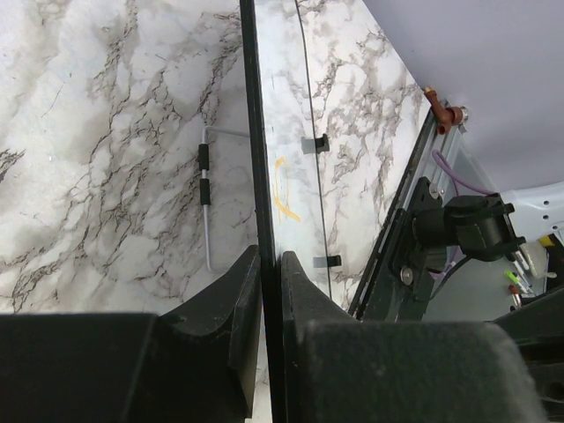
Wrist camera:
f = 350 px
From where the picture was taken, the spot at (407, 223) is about 55.4 cm away.
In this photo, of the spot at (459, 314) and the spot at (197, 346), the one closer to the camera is the spot at (197, 346).
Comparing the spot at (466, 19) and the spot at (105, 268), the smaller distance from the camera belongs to the spot at (105, 268).
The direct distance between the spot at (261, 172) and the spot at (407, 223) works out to 46.7 cm.
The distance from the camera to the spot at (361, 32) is 57.8 cm.
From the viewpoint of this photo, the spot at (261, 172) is 13.7 cm away.
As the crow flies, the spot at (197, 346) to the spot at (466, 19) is 70.7 cm.
